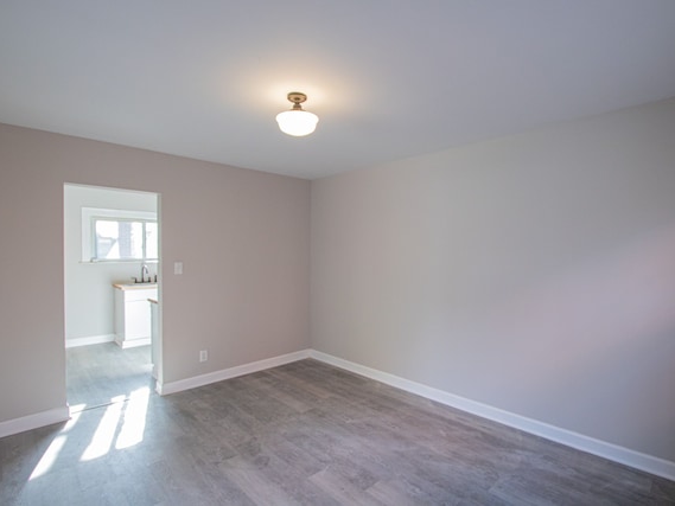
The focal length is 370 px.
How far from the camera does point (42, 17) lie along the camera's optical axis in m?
1.52

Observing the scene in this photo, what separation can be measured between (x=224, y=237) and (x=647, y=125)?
378 cm

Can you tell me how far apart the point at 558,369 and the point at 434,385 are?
1.16m

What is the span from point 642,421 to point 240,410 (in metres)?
3.09

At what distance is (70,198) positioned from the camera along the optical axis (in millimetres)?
5254

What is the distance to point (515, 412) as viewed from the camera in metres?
3.09

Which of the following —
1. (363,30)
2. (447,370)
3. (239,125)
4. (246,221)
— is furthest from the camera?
(246,221)

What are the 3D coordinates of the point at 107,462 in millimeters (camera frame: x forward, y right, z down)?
(2520, -1584, 1445)

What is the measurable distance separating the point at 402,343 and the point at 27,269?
11.2ft

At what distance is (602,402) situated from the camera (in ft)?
8.66

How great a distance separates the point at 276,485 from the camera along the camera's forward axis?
233cm

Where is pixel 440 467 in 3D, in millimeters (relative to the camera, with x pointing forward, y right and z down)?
(2533, 708, 1475)

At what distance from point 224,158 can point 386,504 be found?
3340 millimetres

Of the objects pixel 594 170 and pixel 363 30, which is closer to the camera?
pixel 363 30

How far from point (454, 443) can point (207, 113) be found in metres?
3.06

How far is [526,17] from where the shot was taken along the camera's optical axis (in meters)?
1.52

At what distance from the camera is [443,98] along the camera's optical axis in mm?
2340

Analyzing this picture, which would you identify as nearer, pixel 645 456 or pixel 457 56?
pixel 457 56

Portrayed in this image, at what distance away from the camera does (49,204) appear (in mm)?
3014

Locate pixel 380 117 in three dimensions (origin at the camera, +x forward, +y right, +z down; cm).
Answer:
(267, 31, -98)

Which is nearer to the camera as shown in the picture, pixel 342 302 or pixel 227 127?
pixel 227 127

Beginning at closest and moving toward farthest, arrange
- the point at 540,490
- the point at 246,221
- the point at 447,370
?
the point at 540,490 → the point at 447,370 → the point at 246,221

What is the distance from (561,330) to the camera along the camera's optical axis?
284cm
